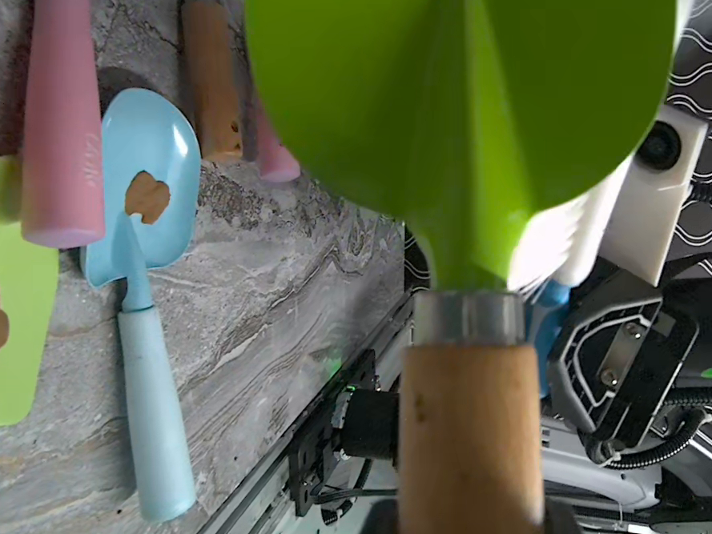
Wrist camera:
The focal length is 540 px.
Q1. Guess how far pixel <123, 151> is from the lens.
A1. 11.3 inches.

Q2. Depth check: which is nearer the camera, pixel <218, 347> or pixel <299, 336>?
A2. Pixel <218, 347>.

Q3. Looking at this photo, is pixel <18, 375> farther from the camera than pixel <187, 519>?
A3. No.

Q4. How far is pixel <187, 519> located from pixel <123, 151>?
A4. 8.6 inches.

Q5. Of the two, pixel <503, 144> and pixel <209, 368>, which one is farther back?
A5. Pixel <209, 368>.

